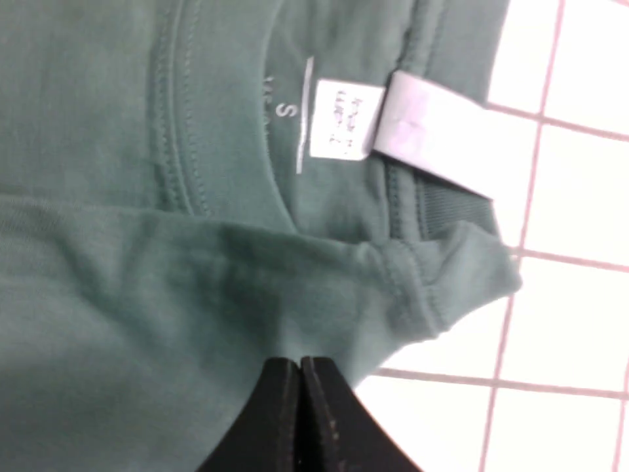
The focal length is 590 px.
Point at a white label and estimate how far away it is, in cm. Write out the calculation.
Pixel: (347, 102)
Edges: (340, 158), (351, 82)
Size in the image = sqrt((351 - 340)^2 + (158 - 82)^2) = 77 px
True size ≈ 2.1 cm
Distance = focal length * true size / size in the image = 590 * 2.1 / 77 = 16.1 cm
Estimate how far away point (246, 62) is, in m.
0.155
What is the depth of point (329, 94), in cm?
16.2
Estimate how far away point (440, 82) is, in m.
0.172
